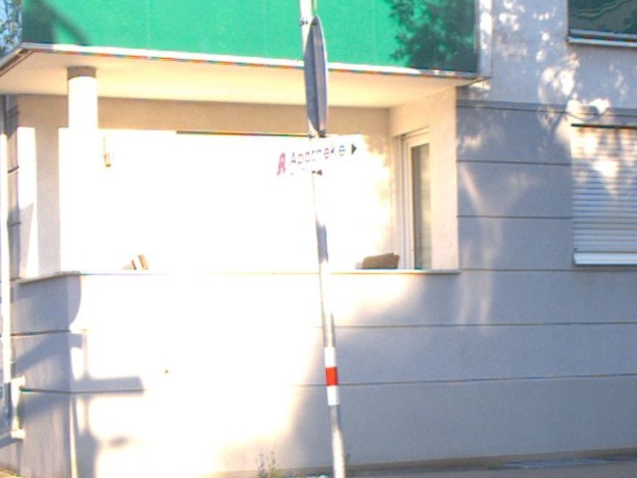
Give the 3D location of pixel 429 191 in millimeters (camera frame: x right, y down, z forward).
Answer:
(1161, -469, 16395)

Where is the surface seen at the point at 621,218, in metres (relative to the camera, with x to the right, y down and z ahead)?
(3.07, -0.20, 16.03)

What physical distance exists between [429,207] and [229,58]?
3.78m

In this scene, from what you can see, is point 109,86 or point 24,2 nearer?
point 24,2

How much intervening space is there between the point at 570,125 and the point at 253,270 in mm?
3815

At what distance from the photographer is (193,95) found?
15.1 metres

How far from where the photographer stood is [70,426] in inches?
523

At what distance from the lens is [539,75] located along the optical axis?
15.5 metres

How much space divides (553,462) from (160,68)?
5.13m

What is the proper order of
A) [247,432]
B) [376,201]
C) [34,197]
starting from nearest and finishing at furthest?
[247,432] → [34,197] → [376,201]

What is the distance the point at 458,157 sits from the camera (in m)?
15.1

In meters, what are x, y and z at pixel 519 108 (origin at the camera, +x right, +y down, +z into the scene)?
(1.96, -1.21, 15.38)

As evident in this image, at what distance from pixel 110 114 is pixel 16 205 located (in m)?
1.23

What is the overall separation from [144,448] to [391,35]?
13.7 feet

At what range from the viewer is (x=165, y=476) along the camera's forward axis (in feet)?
43.8

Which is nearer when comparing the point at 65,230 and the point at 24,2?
the point at 24,2

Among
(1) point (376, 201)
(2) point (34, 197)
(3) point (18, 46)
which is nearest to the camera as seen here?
(3) point (18, 46)

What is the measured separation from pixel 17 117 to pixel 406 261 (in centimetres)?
424

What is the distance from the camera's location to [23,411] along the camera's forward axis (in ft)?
47.4

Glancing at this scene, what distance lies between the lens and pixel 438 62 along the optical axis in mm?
14426

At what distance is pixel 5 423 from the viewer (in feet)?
50.8

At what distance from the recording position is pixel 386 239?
16.2 meters
